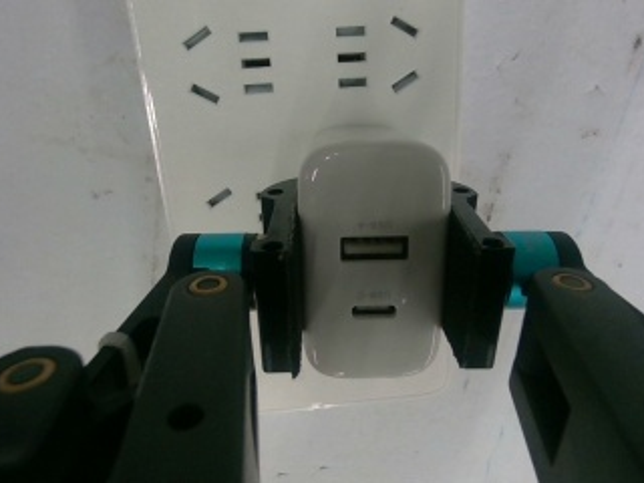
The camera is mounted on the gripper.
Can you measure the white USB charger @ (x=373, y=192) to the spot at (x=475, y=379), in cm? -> Straight line: 13.9 centimetres.
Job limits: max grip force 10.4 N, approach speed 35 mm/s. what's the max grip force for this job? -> The max grip force is 10.4 N.
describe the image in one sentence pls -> A black gripper with teal parts holds a white USB charger over a white power strip on a scuffed pale surface.
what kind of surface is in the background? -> A scuffed, whitish surface
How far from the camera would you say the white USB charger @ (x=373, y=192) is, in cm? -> 8.2 centimetres.
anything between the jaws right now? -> Yes, a white charger with two USB ports is between them.
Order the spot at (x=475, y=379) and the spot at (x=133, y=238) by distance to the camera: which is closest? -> The spot at (x=133, y=238) is closer to the camera.
